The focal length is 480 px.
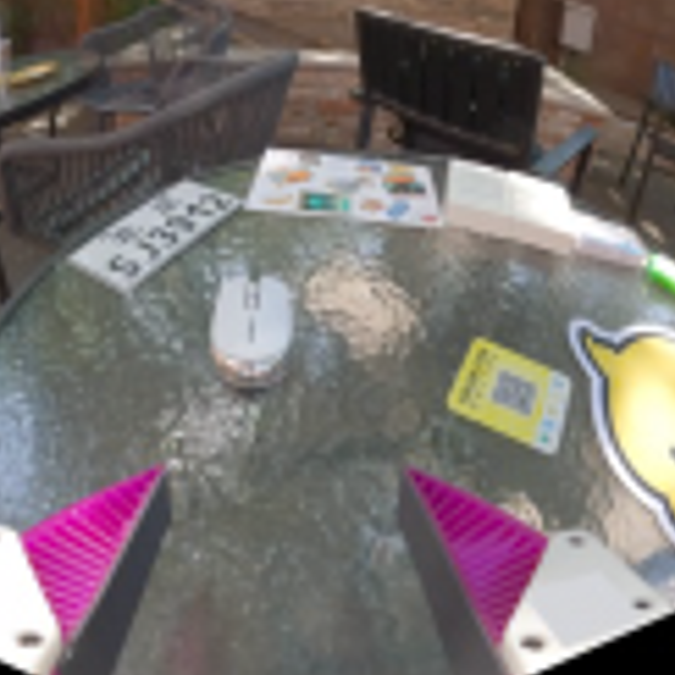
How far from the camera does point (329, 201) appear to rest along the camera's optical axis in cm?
50.4

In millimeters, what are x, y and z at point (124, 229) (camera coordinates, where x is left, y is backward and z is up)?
(209, -437, 105)

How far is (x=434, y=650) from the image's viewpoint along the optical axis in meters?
0.21

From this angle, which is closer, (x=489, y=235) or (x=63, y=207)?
(x=489, y=235)

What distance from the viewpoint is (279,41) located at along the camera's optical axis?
3.24 m

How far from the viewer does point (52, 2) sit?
9.756 ft

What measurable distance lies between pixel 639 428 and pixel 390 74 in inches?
38.27

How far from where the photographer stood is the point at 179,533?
247mm

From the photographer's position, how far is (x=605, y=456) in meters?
0.31

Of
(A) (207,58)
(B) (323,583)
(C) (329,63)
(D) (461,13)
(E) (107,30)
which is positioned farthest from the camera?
(D) (461,13)

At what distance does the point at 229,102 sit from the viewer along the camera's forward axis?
2.212 feet

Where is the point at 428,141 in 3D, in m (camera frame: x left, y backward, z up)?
(-0.228, -1.077, 0.462)

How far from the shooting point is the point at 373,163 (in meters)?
0.58

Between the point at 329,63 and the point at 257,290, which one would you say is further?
the point at 329,63

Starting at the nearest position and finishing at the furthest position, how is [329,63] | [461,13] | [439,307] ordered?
[439,307] → [329,63] → [461,13]

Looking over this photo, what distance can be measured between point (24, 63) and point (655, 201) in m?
3.16

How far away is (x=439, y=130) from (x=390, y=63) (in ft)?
0.64

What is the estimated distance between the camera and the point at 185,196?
488 millimetres

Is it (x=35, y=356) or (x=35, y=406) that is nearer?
(x=35, y=406)

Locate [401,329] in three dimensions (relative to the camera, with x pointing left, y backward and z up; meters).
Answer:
(-0.051, -0.382, 0.006)

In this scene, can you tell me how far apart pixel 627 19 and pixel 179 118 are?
4.71m

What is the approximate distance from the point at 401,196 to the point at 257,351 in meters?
0.30

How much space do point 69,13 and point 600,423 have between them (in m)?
4.77
